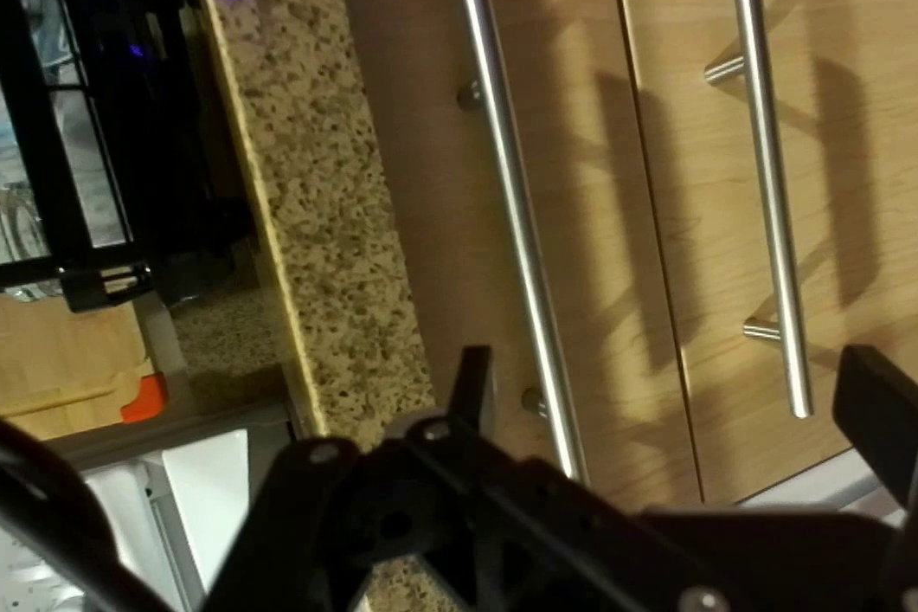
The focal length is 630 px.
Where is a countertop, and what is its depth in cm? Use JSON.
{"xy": [333, 206], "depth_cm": 20.3}
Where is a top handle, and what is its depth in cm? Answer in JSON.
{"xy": [523, 231], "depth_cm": 23.4}
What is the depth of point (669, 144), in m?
0.296
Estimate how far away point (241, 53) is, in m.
0.190
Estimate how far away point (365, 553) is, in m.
0.112
